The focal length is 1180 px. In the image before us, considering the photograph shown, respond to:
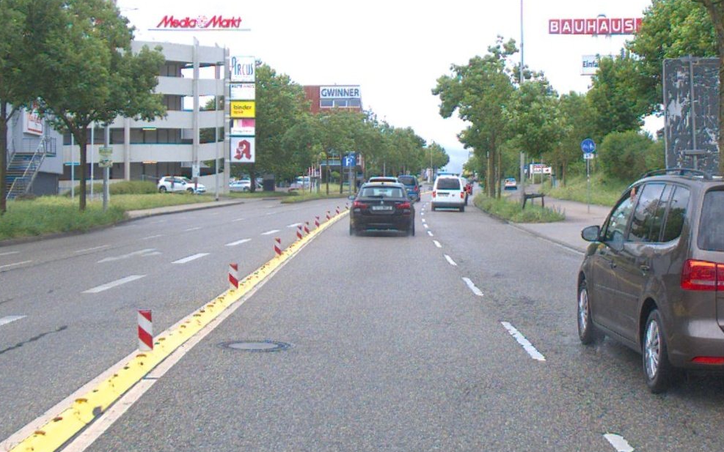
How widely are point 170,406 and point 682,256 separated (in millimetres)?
3729

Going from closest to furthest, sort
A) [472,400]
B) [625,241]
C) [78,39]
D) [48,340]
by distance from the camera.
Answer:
1. [472,400]
2. [625,241]
3. [48,340]
4. [78,39]

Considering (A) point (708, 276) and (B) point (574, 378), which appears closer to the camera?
(A) point (708, 276)

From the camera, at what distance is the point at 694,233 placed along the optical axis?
26.9ft

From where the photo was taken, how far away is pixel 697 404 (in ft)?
26.4

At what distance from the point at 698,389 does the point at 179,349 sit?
185 inches

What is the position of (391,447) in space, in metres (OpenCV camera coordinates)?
(0.17, 1.24, 7.01)

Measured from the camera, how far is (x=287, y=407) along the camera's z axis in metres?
8.19

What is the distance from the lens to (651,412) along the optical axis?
8115 mm

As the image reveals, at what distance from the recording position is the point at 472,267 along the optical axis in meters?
21.4

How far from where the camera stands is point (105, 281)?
18.9 meters

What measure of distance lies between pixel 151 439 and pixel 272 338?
15.2 ft

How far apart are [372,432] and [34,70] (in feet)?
107

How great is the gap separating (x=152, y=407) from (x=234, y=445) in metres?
1.27

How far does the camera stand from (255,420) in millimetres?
7752

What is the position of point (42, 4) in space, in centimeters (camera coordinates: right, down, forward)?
(-1003, -665, 3727)

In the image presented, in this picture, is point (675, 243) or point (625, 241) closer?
point (675, 243)

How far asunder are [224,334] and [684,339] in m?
5.09

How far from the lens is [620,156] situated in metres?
74.2

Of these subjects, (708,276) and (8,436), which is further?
(708,276)

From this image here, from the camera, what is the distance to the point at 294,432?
24.1 ft

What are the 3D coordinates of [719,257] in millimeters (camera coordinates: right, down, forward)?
(2340, 196, 7729)

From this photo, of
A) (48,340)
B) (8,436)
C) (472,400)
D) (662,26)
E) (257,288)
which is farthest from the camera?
(662,26)
